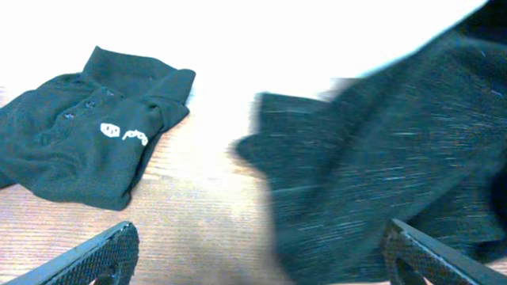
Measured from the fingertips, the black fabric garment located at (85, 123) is 323 mm away.
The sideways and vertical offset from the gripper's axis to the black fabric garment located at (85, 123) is 218 mm to the left and 50 mm down.
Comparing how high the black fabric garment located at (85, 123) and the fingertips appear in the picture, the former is higher.
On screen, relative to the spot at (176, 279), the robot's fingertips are higher.
